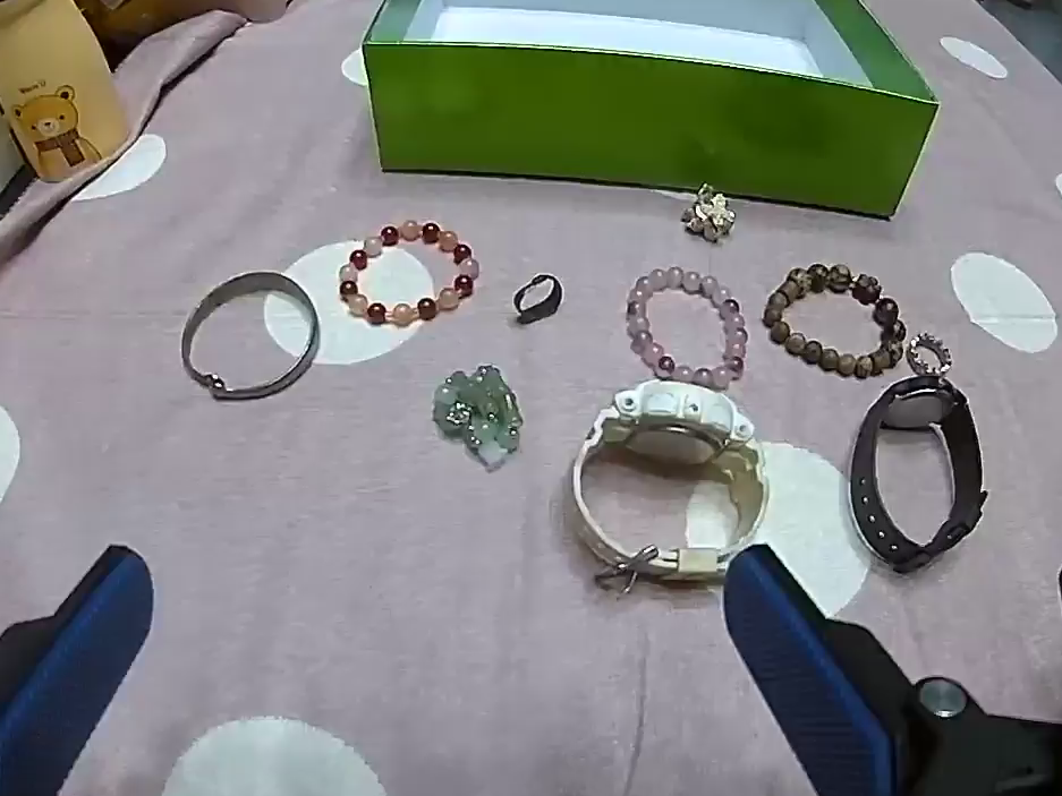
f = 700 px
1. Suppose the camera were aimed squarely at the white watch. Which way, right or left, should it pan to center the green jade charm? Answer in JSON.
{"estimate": "left"}
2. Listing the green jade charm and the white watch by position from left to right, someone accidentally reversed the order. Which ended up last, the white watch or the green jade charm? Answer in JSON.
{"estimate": "the green jade charm"}
